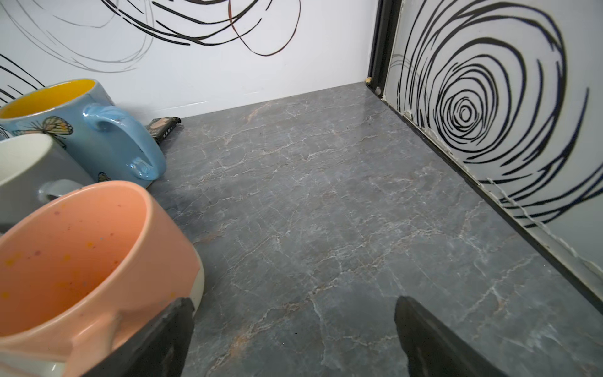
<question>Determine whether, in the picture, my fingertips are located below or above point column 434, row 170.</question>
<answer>below</answer>
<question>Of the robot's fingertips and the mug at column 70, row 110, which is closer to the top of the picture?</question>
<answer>the mug at column 70, row 110</answer>
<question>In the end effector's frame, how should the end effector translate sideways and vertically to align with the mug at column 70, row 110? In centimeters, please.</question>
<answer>left by 19.9, up by 6.0</answer>
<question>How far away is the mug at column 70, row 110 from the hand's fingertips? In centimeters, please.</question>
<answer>25.0</answer>
